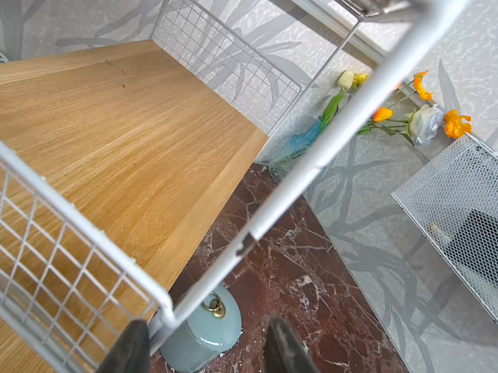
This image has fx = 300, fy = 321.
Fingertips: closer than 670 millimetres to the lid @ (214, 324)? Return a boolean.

True

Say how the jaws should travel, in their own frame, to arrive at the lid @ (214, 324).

8 millimetres to the right / 227 millimetres down / 172 millimetres forward

